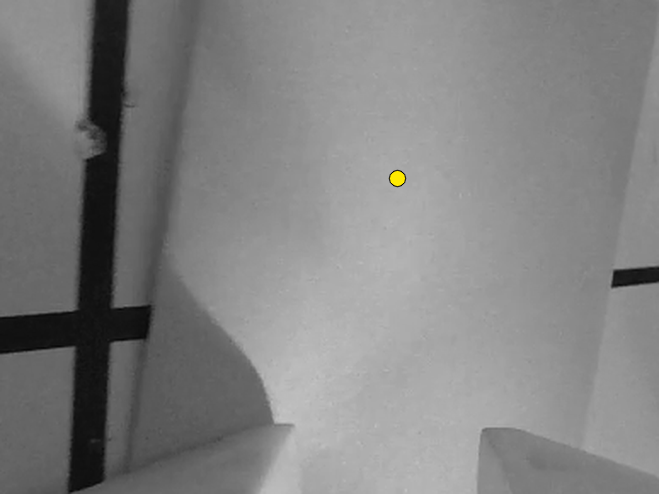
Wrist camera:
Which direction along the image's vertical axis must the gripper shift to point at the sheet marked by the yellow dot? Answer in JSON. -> {"estimate": "up"}
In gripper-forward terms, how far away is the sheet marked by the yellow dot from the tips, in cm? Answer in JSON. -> {"estimate_cm": 2.4}
